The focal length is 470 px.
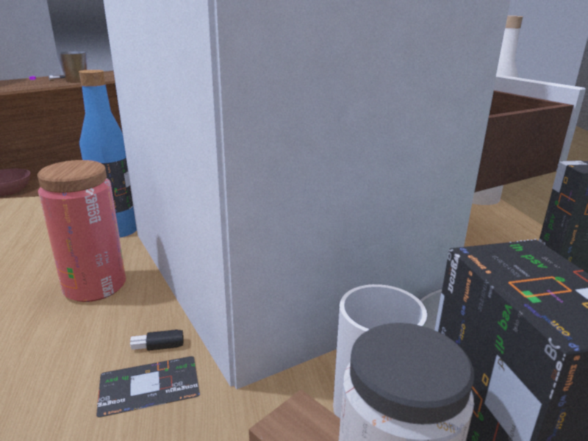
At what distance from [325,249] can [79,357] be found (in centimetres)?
26.4

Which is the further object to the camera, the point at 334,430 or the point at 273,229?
the point at 273,229

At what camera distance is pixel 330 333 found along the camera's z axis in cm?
45.6

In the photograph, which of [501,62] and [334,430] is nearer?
[334,430]

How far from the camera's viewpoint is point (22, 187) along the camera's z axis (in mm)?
1386

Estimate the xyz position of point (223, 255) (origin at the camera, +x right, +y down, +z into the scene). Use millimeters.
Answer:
(-55, 27, 365)

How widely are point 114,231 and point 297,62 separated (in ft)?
1.025

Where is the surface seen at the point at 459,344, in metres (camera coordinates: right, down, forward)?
(0.106, 0.079, 0.298)

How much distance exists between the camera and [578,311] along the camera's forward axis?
9.46 inches

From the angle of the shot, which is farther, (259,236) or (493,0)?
(493,0)

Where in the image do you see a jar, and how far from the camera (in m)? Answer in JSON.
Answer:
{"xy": [406, 386], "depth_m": 0.227}

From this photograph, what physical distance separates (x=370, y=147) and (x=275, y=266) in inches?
5.02

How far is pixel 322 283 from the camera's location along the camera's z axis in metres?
0.424

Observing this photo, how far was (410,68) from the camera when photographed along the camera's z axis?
0.383m

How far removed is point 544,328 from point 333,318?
24.2 cm

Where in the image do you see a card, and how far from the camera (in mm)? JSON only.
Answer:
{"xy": [147, 386], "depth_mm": 421}

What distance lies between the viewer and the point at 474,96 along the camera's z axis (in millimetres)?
434

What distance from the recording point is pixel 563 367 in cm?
21.4

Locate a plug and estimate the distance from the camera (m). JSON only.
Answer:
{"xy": [159, 340], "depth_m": 0.459}

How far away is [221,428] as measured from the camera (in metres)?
0.382
